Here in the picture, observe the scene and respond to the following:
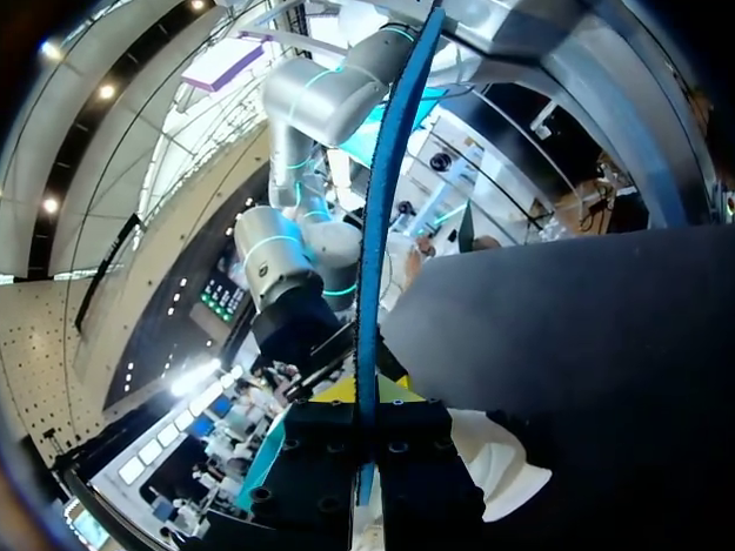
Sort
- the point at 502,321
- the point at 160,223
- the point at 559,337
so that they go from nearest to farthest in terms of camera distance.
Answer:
the point at 559,337 → the point at 502,321 → the point at 160,223

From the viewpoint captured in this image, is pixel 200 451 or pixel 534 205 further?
pixel 200 451

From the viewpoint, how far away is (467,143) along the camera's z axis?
2.45 m

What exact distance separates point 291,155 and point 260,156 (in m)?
6.29

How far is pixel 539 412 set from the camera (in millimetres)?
179

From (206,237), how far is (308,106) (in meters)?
6.84

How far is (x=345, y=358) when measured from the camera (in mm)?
255

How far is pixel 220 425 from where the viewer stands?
4227mm

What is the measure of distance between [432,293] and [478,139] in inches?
58.43

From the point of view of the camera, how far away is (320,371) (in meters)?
0.26

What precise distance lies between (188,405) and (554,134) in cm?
822.6

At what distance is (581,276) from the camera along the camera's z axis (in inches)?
9.14

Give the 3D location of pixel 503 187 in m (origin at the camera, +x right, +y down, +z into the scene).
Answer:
(1.060, -0.693, 1.643)

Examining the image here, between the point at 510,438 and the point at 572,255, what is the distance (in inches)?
10.82

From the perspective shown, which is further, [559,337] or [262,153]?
[262,153]

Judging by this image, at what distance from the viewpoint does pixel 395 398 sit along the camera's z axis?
0.291 feet

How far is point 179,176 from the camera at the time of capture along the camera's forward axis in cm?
468.6

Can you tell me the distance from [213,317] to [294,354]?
7.20m

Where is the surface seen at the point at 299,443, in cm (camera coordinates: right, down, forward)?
(-2.0, 5.0, 5.9)

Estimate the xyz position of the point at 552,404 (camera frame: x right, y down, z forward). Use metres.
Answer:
(0.185, 0.128, 0.172)

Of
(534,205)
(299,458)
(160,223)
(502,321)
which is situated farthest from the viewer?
(160,223)

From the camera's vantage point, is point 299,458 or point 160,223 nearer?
point 299,458

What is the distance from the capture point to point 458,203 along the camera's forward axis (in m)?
3.95
